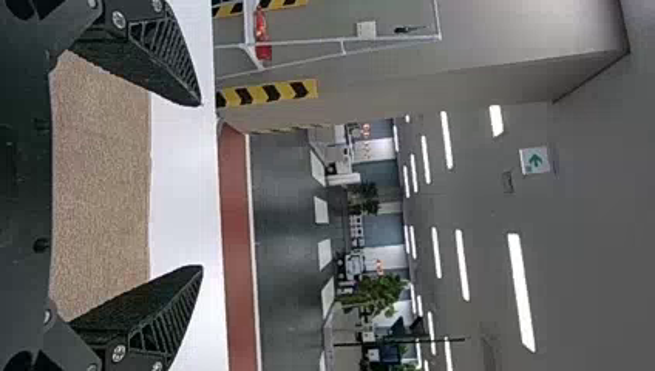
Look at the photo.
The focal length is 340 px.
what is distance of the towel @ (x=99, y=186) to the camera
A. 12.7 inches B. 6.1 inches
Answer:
A.
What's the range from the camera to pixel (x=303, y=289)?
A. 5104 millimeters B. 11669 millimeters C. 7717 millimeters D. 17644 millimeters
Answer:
A.
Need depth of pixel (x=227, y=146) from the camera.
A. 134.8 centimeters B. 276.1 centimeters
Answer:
B.
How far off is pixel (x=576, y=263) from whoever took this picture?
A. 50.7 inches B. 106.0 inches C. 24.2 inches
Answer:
B.
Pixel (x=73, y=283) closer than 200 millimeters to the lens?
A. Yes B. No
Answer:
B.
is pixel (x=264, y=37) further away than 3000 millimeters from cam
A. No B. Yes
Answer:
A.
